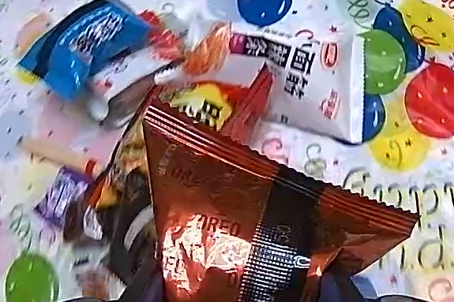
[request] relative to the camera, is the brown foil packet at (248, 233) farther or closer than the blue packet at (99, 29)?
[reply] Closer.
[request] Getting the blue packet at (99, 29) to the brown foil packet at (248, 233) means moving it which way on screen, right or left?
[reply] Right.
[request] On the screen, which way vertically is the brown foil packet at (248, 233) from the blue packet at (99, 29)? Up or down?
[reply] Down.
